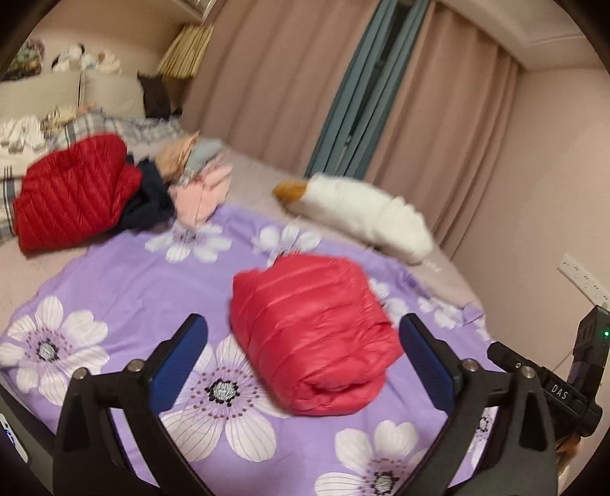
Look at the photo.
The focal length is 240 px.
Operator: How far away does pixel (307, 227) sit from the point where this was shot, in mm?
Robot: around 723mm
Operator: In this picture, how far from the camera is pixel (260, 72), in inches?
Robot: around 42.5in
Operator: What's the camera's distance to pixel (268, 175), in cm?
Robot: around 107.7cm
